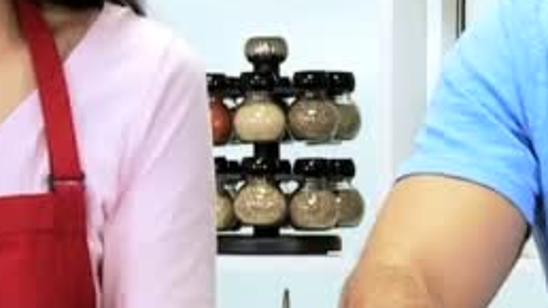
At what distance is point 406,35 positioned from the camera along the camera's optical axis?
126 inches

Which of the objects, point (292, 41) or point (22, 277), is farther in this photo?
point (292, 41)

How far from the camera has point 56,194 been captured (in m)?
1.90

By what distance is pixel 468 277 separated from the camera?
1811 mm

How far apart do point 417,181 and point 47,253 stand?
1.04 ft

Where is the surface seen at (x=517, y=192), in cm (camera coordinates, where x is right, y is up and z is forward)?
(20, -3, 184)

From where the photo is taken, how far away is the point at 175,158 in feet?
6.32

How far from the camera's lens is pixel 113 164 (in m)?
1.92

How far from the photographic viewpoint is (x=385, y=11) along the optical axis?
307cm

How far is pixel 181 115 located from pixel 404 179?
208 millimetres

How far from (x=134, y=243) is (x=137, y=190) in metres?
0.05

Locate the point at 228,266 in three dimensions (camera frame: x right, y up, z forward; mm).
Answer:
(-64, -157, 3123)

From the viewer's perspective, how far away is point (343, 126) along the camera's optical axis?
3.13 metres

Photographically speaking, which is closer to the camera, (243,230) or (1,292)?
(1,292)

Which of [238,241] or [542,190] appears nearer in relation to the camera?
[542,190]

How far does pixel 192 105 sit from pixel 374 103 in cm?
141

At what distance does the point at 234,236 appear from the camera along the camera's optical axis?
10.3 feet

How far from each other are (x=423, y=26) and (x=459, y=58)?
1.43 metres

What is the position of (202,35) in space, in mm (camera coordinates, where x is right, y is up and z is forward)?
(-111, 186, 3505)

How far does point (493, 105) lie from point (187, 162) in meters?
0.27

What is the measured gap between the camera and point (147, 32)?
1989mm
